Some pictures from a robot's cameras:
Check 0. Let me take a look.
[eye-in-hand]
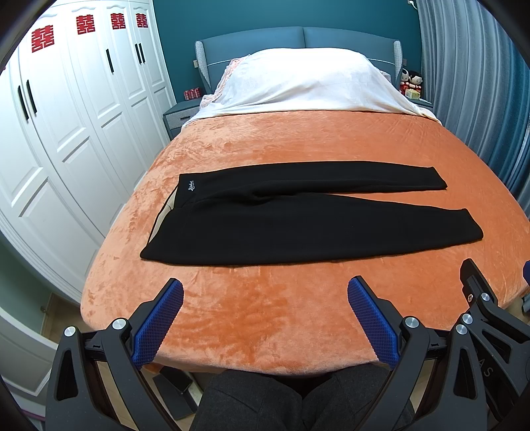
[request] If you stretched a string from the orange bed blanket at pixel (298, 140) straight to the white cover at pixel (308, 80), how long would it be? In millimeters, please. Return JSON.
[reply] {"result_mm": 542}
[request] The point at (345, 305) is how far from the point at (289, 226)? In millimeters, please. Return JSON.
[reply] {"result_mm": 204}
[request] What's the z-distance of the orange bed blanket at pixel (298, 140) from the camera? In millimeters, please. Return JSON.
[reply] {"result_mm": 760}
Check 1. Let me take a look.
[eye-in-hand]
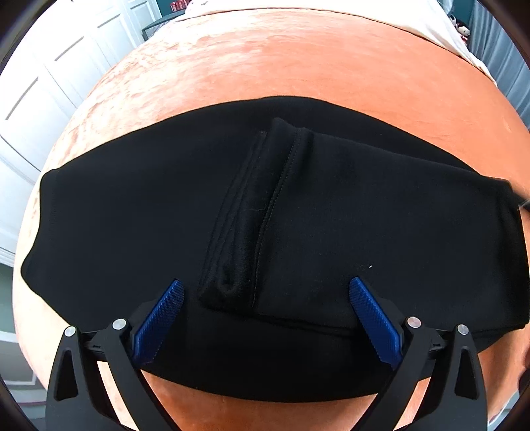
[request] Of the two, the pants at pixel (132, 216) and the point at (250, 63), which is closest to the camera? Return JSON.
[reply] {"result": "pants at pixel (132, 216)"}
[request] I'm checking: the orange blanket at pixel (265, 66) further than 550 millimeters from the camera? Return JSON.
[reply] {"result": false}
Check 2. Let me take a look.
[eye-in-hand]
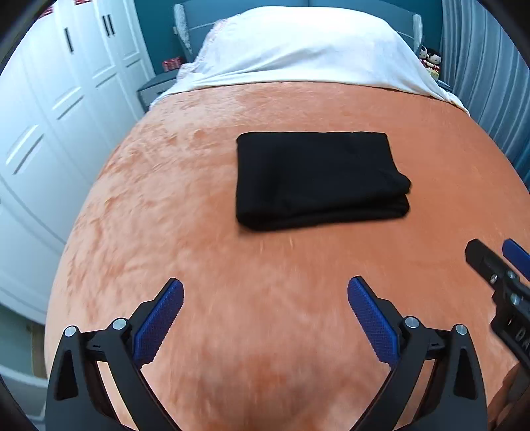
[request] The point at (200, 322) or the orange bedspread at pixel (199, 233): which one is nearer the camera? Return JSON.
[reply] {"result": "point at (200, 322)"}
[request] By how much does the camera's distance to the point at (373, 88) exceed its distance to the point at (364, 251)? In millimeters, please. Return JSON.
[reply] {"result_mm": 380}
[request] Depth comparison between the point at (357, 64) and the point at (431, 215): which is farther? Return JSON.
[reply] {"result": "point at (357, 64)"}
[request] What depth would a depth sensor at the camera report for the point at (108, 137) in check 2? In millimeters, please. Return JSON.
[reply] {"result_mm": 998}
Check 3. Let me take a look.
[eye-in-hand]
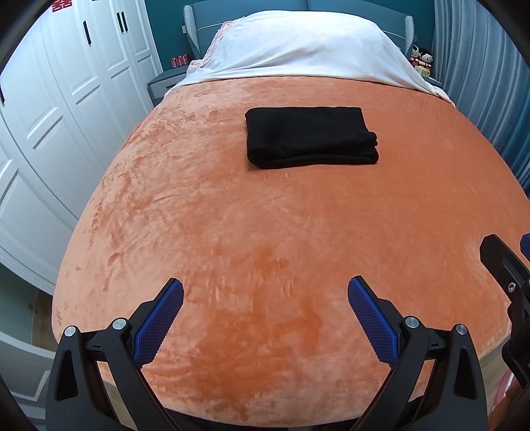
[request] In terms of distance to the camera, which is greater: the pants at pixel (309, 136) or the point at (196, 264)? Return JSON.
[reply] {"result": "pants at pixel (309, 136)"}
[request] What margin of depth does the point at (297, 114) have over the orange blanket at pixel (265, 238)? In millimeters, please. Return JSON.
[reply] {"result_mm": 133}
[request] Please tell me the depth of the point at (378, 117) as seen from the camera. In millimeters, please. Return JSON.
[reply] {"result_mm": 536}
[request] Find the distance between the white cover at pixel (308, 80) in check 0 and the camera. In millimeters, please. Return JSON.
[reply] {"result_mm": 956}
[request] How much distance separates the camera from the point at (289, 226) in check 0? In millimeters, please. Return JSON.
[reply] {"result_mm": 442}
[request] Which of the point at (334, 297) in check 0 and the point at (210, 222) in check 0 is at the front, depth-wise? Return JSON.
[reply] {"result": "point at (334, 297) in check 0"}
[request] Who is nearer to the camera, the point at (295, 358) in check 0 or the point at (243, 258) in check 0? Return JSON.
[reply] {"result": "point at (295, 358) in check 0"}
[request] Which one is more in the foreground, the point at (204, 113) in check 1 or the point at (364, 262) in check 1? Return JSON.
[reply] {"result": "point at (364, 262) in check 1"}
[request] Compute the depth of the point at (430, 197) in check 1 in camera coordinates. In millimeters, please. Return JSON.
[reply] {"result_mm": 122}
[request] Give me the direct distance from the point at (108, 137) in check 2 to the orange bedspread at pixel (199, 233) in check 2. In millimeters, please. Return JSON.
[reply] {"result_mm": 1314}
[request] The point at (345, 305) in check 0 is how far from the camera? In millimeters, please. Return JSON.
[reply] {"result_mm": 315}
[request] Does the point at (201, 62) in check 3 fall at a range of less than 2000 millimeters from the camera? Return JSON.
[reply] {"result": true}
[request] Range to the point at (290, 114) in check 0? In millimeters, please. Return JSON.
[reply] {"result_mm": 987}
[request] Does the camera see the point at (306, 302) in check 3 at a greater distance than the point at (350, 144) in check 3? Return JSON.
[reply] {"result": false}
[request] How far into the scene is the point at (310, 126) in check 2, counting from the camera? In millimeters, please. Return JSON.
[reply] {"result_mm": 472}
